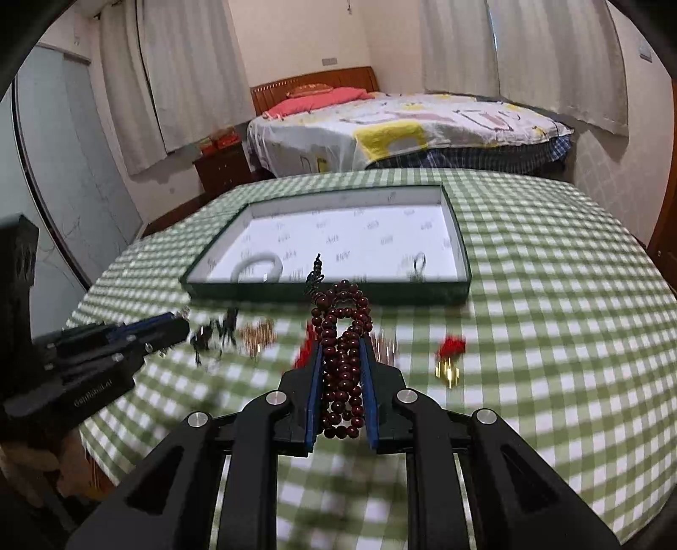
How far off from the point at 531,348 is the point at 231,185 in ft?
7.74

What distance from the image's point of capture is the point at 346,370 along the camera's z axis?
111 mm

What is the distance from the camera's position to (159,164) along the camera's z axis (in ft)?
6.04

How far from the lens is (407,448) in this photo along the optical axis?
2.53 inches

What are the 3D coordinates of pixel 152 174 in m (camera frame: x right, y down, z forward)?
(-1.834, -1.051, 1.850)

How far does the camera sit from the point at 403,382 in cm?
8.9

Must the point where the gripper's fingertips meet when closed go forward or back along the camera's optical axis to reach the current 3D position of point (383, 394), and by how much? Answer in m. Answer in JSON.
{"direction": "back", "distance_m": 0.047}

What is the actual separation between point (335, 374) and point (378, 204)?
1.049ft

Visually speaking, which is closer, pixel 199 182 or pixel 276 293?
pixel 276 293

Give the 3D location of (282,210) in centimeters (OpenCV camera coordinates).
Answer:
(-10.1, -12.3, 42.2)

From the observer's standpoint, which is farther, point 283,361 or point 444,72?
point 444,72

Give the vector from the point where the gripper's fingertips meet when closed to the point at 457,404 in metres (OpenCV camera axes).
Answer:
(0.081, 0.050, 0.028)

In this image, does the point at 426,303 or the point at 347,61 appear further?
the point at 347,61

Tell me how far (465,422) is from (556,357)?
16.7cm

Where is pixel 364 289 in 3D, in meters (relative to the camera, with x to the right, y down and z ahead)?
(0.020, 0.006, 0.225)

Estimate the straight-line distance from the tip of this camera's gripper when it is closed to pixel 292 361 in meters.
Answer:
0.10

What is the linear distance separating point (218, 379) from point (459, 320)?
8.81 inches

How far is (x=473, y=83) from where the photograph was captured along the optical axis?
1.23 meters

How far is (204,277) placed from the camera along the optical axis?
0.33 meters

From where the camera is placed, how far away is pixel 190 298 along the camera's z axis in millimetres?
306

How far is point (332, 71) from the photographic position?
2.04 m

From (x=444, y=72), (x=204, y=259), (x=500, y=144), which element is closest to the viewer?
(x=204, y=259)

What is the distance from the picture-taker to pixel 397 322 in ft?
0.73

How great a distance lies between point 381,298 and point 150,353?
189mm

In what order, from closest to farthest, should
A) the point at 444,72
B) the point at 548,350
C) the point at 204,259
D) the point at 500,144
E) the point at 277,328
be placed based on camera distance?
the point at 548,350
the point at 277,328
the point at 204,259
the point at 500,144
the point at 444,72

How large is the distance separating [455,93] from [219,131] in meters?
1.97

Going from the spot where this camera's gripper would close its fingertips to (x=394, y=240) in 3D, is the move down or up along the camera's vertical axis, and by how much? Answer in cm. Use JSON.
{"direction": "up", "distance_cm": 8.9}
